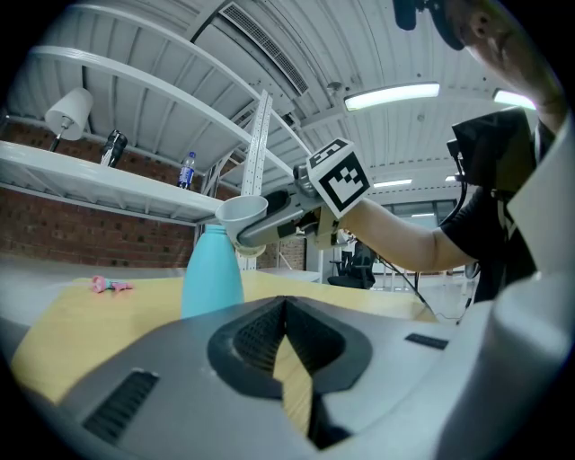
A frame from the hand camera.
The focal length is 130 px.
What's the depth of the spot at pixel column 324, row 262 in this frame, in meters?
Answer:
2.164 m.
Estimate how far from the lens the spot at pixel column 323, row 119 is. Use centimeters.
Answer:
Around 160.0 cm.
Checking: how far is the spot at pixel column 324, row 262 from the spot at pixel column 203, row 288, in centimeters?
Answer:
That's roughly 220.7 cm.
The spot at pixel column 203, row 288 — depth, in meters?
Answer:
About 0.129 m.
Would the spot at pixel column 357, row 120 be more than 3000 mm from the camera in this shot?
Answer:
No.
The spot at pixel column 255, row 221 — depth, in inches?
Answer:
Roughly 7.3 in from the viewpoint.
